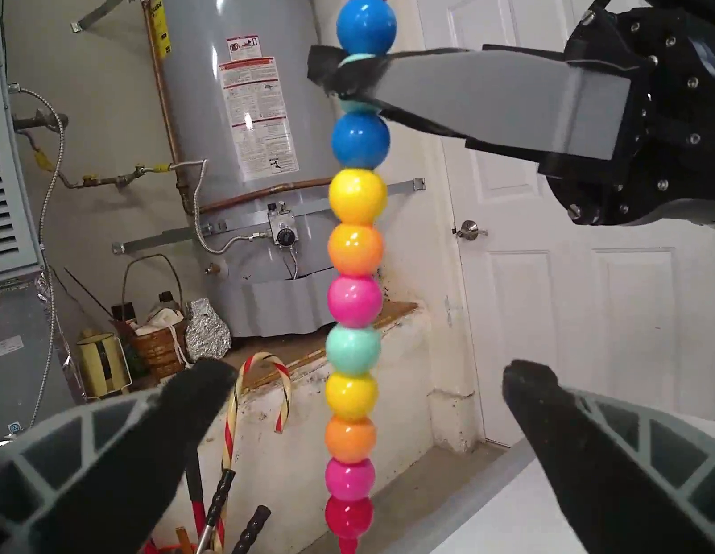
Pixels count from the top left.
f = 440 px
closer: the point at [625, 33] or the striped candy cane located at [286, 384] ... the point at [625, 33]
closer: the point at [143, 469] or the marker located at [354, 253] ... the point at [143, 469]
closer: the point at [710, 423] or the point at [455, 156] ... the point at [710, 423]
